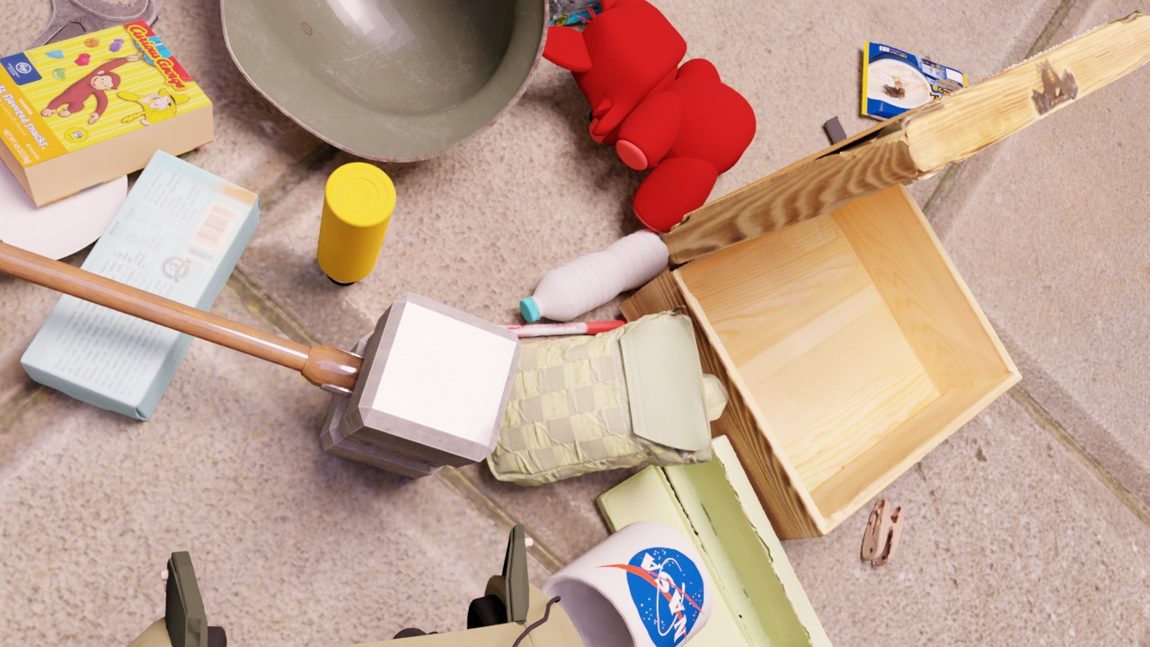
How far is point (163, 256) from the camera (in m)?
0.539
